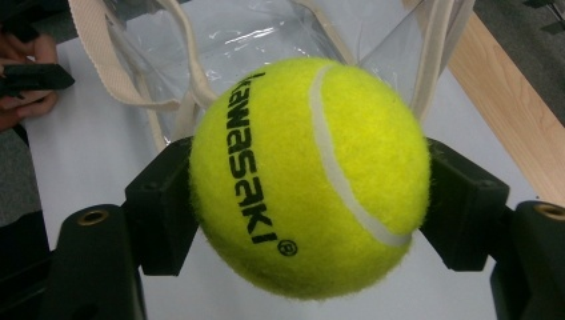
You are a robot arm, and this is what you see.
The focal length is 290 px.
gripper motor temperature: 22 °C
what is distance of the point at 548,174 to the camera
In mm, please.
about 337 millimetres
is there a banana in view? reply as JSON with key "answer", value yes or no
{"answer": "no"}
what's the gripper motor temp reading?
The gripper motor temperature reads 22 °C.
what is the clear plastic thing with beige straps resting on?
The clear plastic thing is on a white surface.
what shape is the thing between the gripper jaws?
It's round, like a sphere.
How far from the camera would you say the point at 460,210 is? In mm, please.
about 75 millimetres
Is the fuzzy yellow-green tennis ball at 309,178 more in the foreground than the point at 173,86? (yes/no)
yes
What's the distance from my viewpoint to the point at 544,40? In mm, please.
about 1087 millimetres
